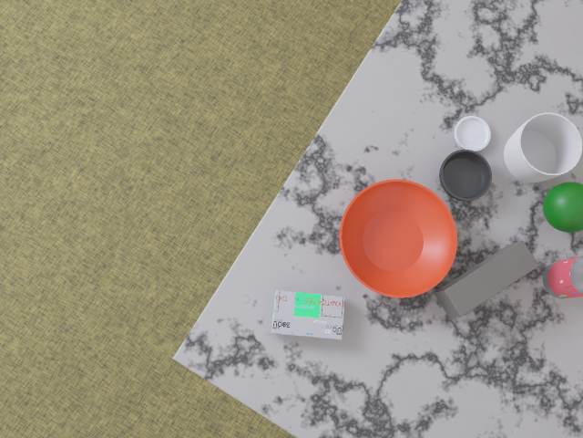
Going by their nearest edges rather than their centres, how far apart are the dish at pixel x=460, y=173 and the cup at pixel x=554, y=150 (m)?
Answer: 0.030
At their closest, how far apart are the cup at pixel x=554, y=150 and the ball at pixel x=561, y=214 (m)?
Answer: 0.010
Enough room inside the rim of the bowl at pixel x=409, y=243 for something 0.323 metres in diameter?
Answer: no
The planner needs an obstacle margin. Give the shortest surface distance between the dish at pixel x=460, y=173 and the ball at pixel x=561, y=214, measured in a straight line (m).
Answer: 0.073
